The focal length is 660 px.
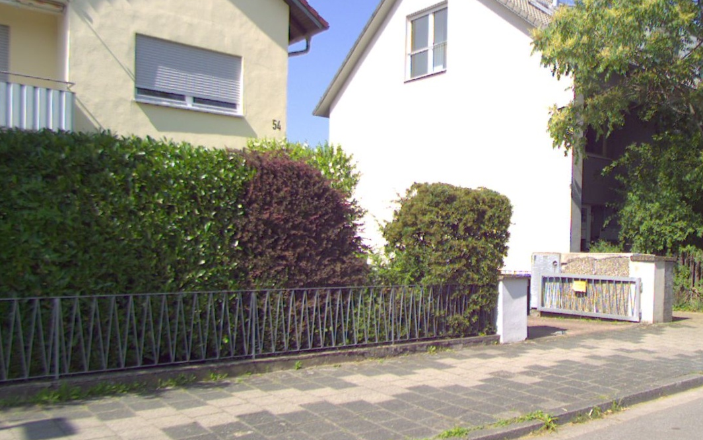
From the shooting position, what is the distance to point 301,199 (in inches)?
322

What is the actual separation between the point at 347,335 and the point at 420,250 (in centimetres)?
166

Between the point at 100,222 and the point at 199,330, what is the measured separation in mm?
1457

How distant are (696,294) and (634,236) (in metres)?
2.13

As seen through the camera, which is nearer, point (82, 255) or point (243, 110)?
point (82, 255)

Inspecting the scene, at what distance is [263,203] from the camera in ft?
25.9

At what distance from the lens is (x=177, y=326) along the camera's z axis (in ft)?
23.5

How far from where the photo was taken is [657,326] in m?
11.2

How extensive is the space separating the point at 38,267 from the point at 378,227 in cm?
454

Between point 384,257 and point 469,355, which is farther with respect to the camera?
point 384,257

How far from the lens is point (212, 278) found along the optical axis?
737 centimetres

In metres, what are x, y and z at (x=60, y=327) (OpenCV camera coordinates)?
(-2.73, 0.99, 6.58)

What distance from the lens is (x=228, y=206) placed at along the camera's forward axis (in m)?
7.60

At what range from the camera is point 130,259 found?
689 cm

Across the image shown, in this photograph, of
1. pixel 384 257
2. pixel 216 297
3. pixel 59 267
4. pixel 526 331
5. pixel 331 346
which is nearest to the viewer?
pixel 59 267

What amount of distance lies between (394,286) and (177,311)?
270cm

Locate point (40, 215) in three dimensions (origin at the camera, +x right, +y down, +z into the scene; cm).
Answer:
(-287, -3, 654)

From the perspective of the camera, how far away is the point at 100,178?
690cm

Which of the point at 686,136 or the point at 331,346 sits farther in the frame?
the point at 686,136

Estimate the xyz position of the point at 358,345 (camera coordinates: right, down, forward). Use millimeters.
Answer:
(99, 1502, 8117)

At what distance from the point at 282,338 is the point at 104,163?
2.63 m

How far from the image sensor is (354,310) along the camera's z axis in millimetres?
8490

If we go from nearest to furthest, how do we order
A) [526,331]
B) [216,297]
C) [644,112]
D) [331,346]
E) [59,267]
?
[59,267] → [216,297] → [331,346] → [526,331] → [644,112]
